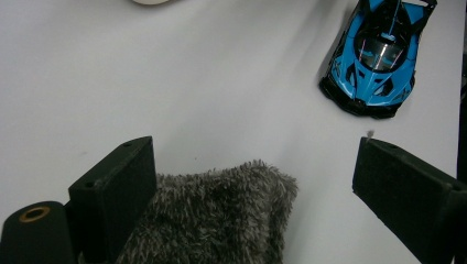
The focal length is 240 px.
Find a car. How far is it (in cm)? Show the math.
Pixel: (367, 81)
Edge pixels: (343, 33), (414, 66)
Apparent size = sqrt((414 - 343)^2 + (66 - 33)^2) = 78 px
Real size: about 6.5 cm
Depth = focal length * real size / apparent size = 240 * 6.5 / 78 = 20.0 cm
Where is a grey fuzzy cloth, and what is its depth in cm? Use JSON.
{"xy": [213, 221], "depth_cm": 12.5}
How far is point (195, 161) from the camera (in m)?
0.176
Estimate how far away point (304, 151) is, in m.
0.185
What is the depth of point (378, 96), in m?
0.190
